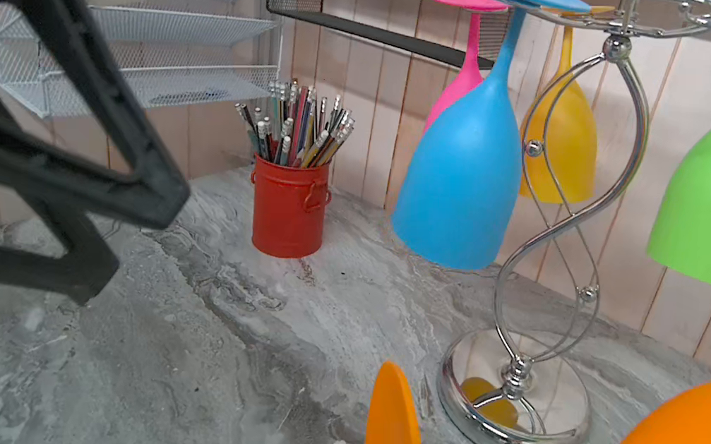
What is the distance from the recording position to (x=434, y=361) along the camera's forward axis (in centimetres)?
48.0

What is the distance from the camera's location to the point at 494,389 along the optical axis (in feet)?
1.376

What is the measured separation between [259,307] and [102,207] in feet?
1.366

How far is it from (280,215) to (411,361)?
0.232 meters

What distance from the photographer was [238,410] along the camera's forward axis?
16.18 inches

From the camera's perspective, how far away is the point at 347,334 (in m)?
0.504

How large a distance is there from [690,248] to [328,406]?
30.5 cm

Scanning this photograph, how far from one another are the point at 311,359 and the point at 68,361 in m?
0.201

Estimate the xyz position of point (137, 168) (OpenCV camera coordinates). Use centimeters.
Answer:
(-5.5, -1.3, 13.0)

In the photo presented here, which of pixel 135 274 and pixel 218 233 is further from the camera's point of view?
pixel 218 233

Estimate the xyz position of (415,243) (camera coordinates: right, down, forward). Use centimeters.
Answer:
(4.3, 1.4, 32.3)

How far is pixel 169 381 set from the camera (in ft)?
1.413

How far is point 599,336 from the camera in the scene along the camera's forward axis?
0.544 meters

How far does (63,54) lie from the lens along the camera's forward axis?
0.417ft

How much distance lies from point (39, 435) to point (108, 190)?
13.25 inches

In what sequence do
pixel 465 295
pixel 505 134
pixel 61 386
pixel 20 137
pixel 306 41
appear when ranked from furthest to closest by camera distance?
pixel 306 41 > pixel 465 295 > pixel 61 386 > pixel 505 134 > pixel 20 137

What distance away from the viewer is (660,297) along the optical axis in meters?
0.565

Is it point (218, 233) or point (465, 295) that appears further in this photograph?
point (218, 233)

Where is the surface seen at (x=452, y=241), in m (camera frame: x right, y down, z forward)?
(0.066, 0.012, 0.309)

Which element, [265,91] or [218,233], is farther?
[265,91]

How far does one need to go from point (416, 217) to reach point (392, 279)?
290 mm

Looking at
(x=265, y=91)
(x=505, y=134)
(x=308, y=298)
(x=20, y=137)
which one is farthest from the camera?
(x=265, y=91)

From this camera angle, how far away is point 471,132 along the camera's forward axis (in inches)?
11.39
